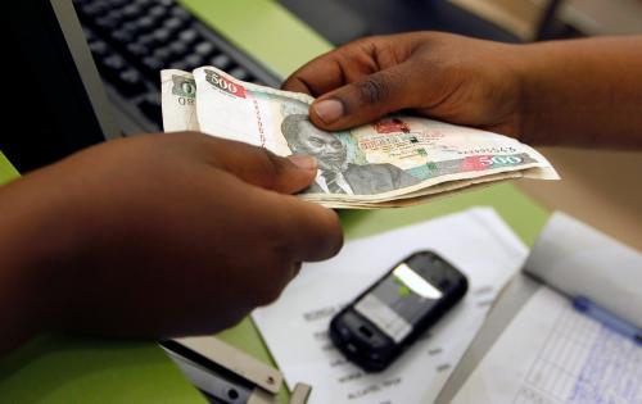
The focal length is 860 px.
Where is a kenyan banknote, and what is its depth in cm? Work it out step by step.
Location: (351, 151)
Opposite edges: (166, 101), (555, 178)
Apparent size = √((555 − 166)² + (178 − 101)²) = 397 px
Actual size ≈ 14.2 cm
Depth = focal length × actual size / apparent size = 860 × 14.2 / 397 = 30.8 cm
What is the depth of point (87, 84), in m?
0.266
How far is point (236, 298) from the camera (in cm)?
24.0
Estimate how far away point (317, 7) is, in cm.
46.3
